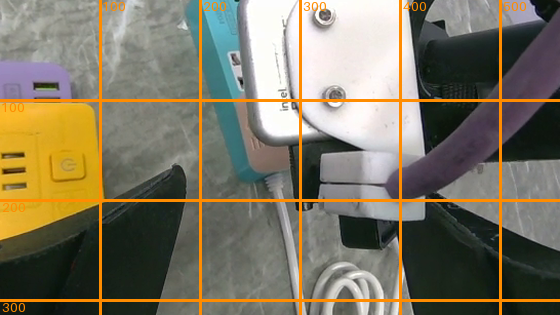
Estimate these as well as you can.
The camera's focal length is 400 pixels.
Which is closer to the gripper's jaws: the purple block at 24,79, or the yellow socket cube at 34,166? The yellow socket cube.
